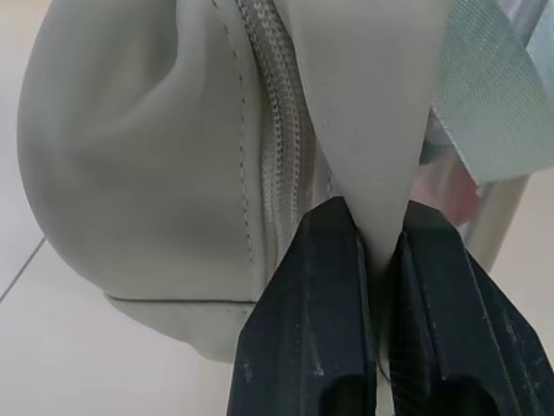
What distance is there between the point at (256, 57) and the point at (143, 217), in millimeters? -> 41
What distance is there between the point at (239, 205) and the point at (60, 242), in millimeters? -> 40
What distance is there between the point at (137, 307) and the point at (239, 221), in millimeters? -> 44
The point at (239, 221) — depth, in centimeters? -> 11.1
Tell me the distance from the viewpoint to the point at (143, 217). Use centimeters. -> 11.3
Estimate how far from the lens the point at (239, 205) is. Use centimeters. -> 10.9
